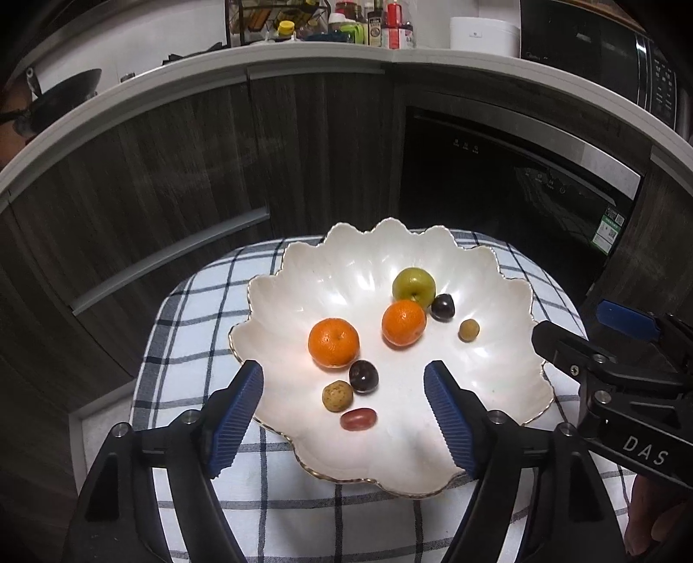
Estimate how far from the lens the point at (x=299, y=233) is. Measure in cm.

about 70.3 cm

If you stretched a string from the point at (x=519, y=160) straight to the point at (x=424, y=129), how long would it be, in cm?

about 26.5 cm

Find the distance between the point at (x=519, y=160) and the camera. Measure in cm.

about 40.1 cm

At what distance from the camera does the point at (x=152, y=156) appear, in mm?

about 364 mm

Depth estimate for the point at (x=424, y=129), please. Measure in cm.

about 56.0 cm

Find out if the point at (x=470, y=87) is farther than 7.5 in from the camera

yes

